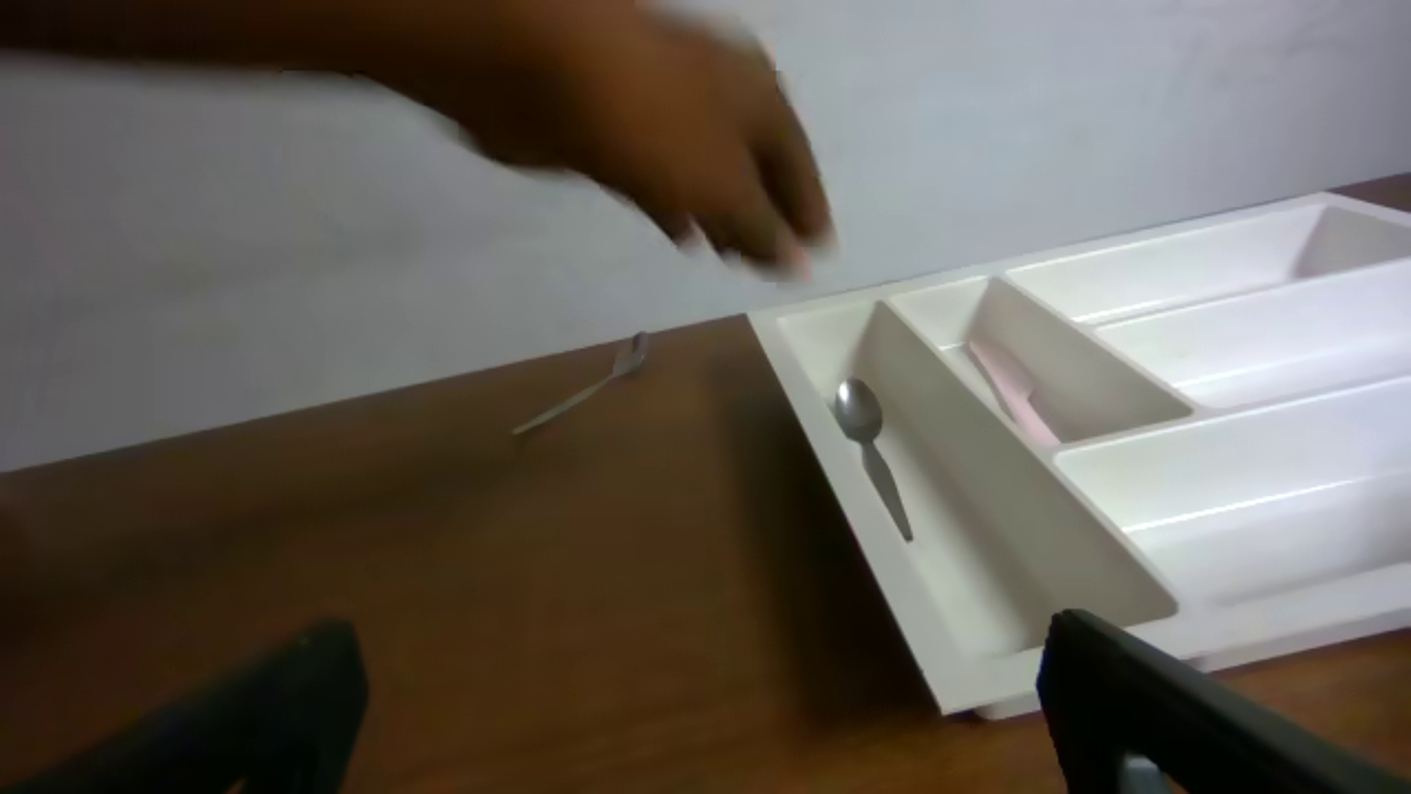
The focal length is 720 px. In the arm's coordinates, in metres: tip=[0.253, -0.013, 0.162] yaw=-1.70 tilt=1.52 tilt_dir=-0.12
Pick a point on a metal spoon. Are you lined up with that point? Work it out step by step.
Metal spoon: at (854, 409)
Going straight down, the gripper lands: below the image
Offset right in the image ≈ 0.069 m
Offset up in the image ≈ 0.343 m
Image right, in the arm's axes = (cos(yaw), sin(yaw)) = (cos(-1.70), sin(-1.70)) = (-0.129, -0.992)
Image up, in the arm's axes = (-sin(yaw), cos(yaw)) = (0.992, -0.129)
Move = offset right · image right + offset up · image up = 0.069 · (-0.129, -0.992) + 0.343 · (0.992, -0.129) = (0.331, -0.113) m
Goal = tip + move = (0.253, -0.013) + (0.331, -0.113) = (0.584, -0.126) m
Distance to move = √(0.331² + (-0.113)²) = 0.350 m
Lined up (within 0.02 m)? 0.350 ≥ 0.02, so no
